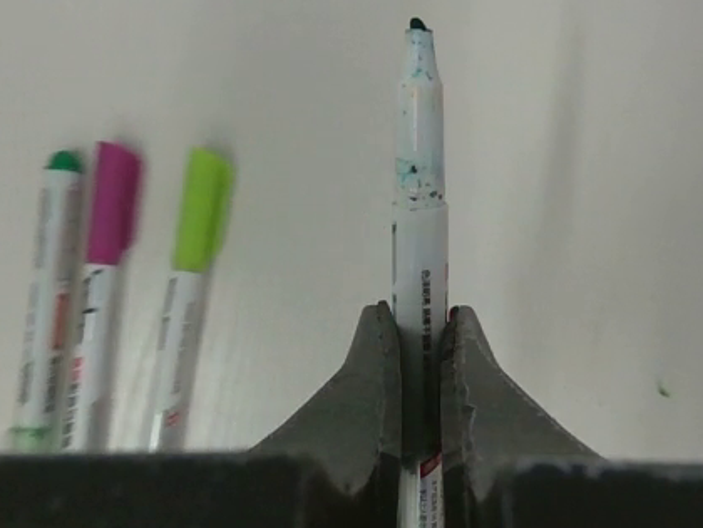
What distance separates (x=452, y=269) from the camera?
0.825ft

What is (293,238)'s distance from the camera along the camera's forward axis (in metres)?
0.256

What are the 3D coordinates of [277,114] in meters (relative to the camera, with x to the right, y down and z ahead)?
(-0.025, -0.053, 0.258)

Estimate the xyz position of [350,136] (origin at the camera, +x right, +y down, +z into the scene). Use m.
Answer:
(0.000, -0.045, 0.256)

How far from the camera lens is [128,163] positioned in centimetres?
25.4

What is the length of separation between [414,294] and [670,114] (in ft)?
0.559

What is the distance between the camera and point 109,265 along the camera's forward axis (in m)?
0.253

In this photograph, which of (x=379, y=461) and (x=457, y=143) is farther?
(x=457, y=143)

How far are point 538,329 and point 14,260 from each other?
18.3 centimetres

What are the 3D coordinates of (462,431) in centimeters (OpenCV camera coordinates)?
(1.3, 1.9, 8.3)

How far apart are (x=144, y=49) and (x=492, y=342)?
6.32 inches

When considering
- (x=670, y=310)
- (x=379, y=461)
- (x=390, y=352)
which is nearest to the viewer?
(x=379, y=461)

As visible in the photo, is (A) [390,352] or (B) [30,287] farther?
(B) [30,287]

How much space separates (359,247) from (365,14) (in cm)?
8.4

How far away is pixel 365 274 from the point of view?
254 mm

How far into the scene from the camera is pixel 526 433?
0.081 meters

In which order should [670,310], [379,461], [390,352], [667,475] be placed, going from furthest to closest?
[670,310] → [390,352] → [379,461] → [667,475]

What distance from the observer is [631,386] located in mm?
246

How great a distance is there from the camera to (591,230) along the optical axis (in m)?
0.249

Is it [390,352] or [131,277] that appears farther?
[131,277]

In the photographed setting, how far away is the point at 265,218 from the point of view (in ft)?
0.843

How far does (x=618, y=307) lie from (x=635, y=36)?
9.9 cm
